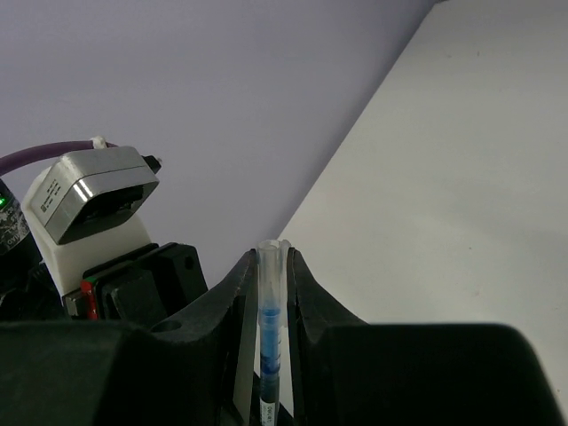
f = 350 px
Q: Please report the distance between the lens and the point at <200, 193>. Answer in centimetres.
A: Approx. 60.8 cm
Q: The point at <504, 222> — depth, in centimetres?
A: Approx. 32.4 cm
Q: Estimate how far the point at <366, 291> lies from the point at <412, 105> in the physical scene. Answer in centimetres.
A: Approx. 29.3 cm
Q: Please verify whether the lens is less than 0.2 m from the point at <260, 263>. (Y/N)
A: Y
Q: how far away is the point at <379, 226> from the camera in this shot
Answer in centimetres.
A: Approx. 45.2 cm
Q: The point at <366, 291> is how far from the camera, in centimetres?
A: Approx. 41.4 cm
